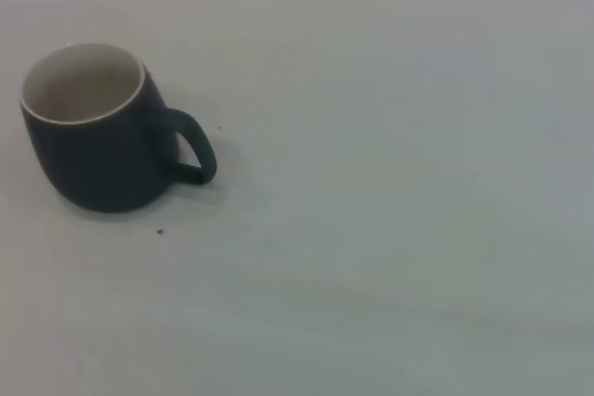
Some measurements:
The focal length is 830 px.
What's the grasp width for the grey cup, in millimeters? Roughly is fine. Leave out the unit.
Answer: 87
camera to the grey cup distance pls
Give it in millimeters. Roughly is fine. Leave out the unit.
Answer: 514
